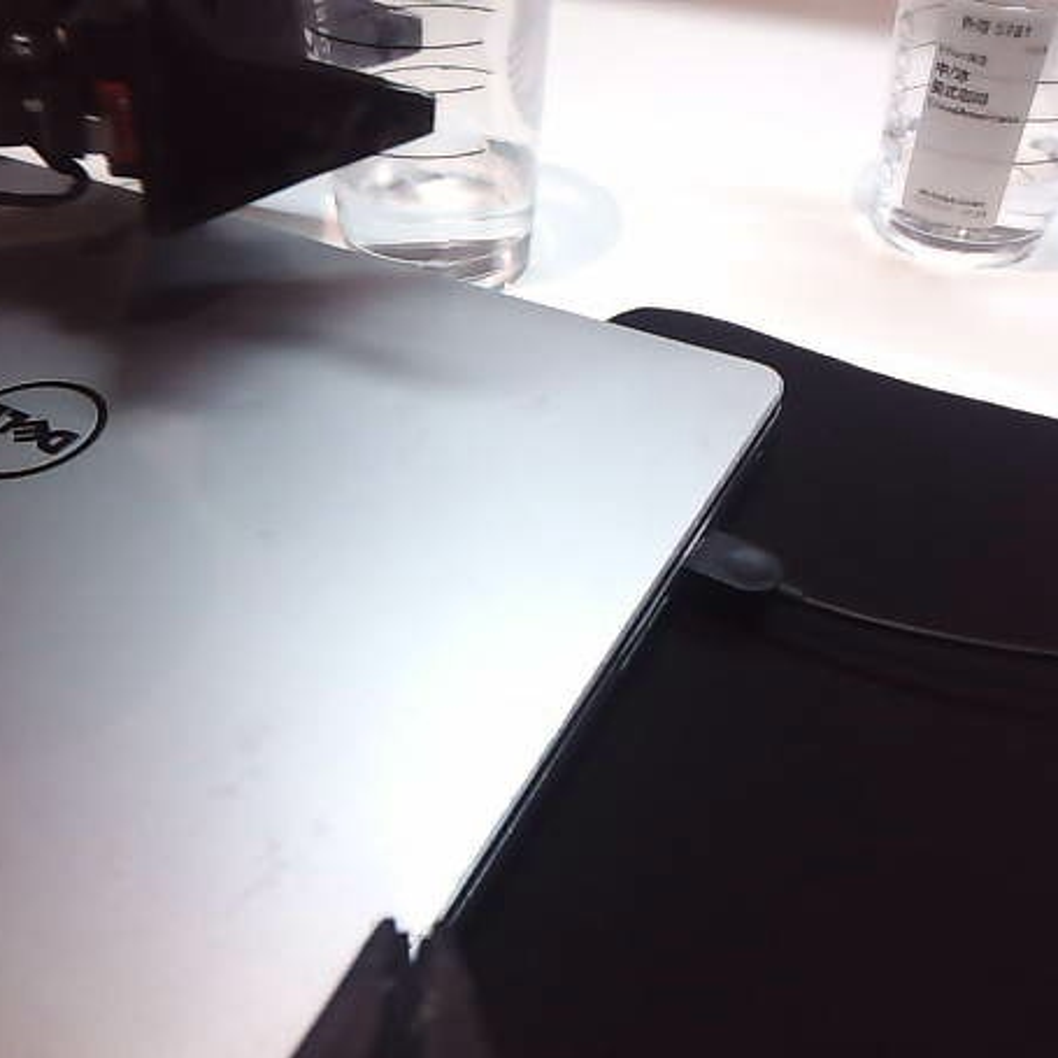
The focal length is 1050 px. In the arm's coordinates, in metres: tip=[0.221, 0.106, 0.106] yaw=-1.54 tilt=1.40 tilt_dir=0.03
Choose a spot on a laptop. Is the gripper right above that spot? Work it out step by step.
Laptop: pixel (224, 675)
Spot straight below the gripper: below the image
Error right in the image ≈ -0.050 m
Error up in the image ≈ 0.091 m
Image right, in the arm's axes = (cos(yaw), sin(yaw)) = (cos(-1.54), sin(-1.54)) = (0.031, -1.000)
Image up, in the arm's axes = (-sin(yaw), cos(yaw)) = (1.000, 0.031)
Move = error right × image right + error up × image up = -0.050 × (0.031, -1.000) + 0.091 × (1.000, 0.031) = (0.089, 0.053) m
New position = tip + move = (0.221, 0.106) + (0.089, 0.053) = (0.310, 0.159) m
Length of the move = √(0.089² + 0.053²) = 0.104 m
Lined up (within 0.02 m)? 0.104 ≥ 0.02, so no
